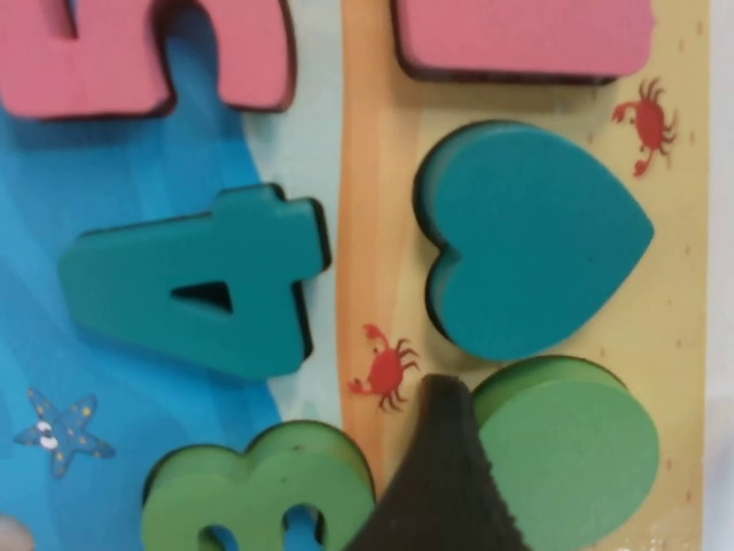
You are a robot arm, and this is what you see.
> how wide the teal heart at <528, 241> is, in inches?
I'd put it at 1.5 in.
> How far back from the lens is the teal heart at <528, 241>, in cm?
About 10.9 cm.
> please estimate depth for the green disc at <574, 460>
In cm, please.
Around 12.3 cm.
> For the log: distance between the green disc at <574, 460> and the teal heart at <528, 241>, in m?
They're about 0.041 m apart.
